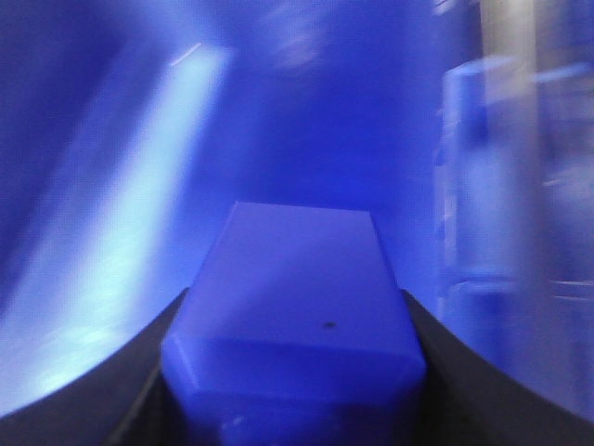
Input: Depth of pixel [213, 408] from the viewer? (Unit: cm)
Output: 7.8cm
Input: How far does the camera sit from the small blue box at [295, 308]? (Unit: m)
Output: 0.090m
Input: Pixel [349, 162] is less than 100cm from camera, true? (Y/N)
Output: Y
